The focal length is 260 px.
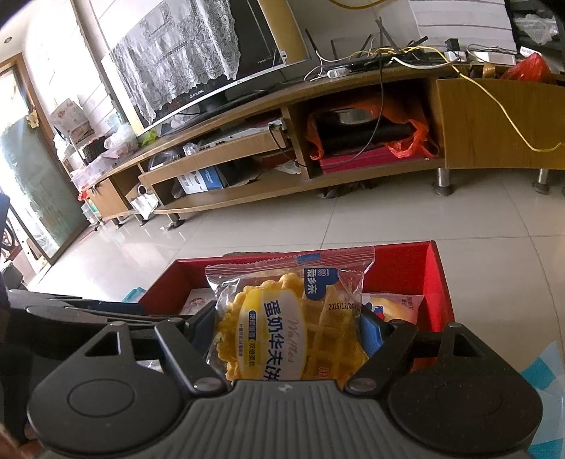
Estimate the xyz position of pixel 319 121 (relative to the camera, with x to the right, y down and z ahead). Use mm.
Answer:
(99, -358, 703)

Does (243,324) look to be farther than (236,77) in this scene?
No

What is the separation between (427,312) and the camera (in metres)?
0.19

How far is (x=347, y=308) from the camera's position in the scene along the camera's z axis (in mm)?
120

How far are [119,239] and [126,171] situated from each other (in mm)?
439

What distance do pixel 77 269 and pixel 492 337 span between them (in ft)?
6.96

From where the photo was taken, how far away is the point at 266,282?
12.7 cm

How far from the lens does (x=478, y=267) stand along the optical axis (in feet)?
1.57

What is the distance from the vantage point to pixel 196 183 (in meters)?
1.01

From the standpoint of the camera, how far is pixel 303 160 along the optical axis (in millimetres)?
735

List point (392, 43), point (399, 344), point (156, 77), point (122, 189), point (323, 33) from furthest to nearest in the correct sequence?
1. point (122, 189)
2. point (156, 77)
3. point (323, 33)
4. point (392, 43)
5. point (399, 344)

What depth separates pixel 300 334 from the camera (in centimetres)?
11.1

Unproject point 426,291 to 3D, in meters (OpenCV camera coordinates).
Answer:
(0.122, 0.040, 0.203)

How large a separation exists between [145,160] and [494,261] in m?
1.26

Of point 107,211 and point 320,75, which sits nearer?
point 320,75

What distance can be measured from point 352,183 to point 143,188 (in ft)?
3.24

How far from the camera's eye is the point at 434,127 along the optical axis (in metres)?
0.60

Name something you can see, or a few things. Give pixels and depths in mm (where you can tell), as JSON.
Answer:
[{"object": "white pack", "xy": [198, 302]}, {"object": "waffle pack", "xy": [283, 318], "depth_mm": 113}, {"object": "bun pack", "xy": [396, 307], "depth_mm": 200}]
